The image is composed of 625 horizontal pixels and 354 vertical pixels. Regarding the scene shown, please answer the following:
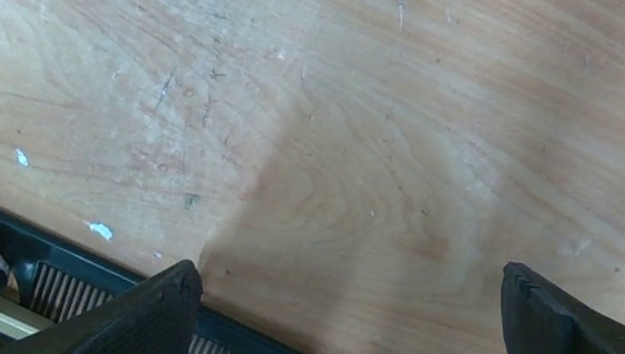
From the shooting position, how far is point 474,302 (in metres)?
0.149

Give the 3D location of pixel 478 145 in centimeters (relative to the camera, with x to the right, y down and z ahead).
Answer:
(4.0, -0.8, 14.0)

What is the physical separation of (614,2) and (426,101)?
4.8 centimetres

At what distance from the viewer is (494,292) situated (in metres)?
0.147

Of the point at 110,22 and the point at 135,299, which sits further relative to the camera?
the point at 110,22

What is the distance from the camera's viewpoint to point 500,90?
0.137 metres

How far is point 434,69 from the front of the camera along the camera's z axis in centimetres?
13.8

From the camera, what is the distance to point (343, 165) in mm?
146

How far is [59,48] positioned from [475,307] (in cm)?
12.1

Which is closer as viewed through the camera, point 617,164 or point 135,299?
point 135,299

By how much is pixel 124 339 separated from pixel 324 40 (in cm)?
7.8

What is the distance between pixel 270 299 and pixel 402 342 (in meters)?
0.037

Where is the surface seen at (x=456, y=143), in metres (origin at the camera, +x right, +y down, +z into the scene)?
(0.035, -0.008, 0.141)

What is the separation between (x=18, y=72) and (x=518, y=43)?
12.0cm

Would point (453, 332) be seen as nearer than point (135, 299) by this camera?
No

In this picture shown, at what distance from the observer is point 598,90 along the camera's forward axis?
134 millimetres

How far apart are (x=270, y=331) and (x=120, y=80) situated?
0.242ft

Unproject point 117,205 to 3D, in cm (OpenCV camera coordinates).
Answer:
(-4.9, 0.8, 15.6)

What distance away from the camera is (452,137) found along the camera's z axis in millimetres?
141

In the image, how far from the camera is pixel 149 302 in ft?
0.383

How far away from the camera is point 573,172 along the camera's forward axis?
139 millimetres
